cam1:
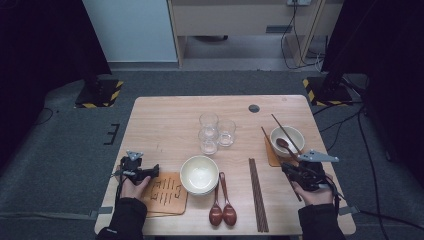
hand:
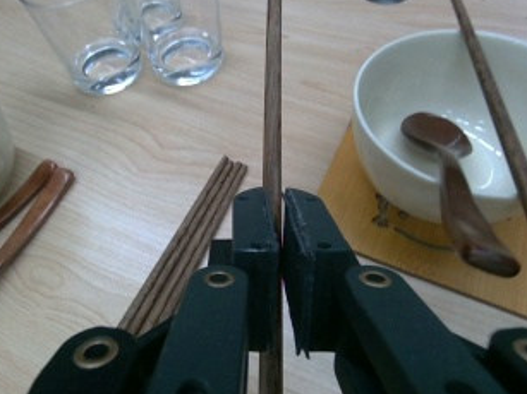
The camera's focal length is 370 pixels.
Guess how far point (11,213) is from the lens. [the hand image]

The depth of point (11,213) is 24.8 cm.

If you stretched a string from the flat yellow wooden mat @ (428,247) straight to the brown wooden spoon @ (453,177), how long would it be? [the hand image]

Measured point to point, the flat yellow wooden mat @ (428,247) and the brown wooden spoon @ (453,177) are 7.5 cm apart.

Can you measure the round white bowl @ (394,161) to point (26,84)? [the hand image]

In the real scene, the round white bowl @ (394,161) and point (26,84) are separated by 33.0 cm, point to point.

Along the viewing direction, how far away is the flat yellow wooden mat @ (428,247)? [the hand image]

Seen from the camera, the flat yellow wooden mat @ (428,247) lies at a depth of 22.4 cm.

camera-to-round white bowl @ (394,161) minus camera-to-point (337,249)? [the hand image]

Relative to point (337,249), the round white bowl @ (394,161) is further back by 10.3 cm.

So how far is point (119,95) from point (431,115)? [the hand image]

The straight-line distance between point (119,95) and point (431,115) is 24.7 cm.

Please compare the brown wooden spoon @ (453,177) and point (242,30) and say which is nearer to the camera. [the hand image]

Between the brown wooden spoon @ (453,177) and point (242,30), the one closer to the camera is the brown wooden spoon @ (453,177).

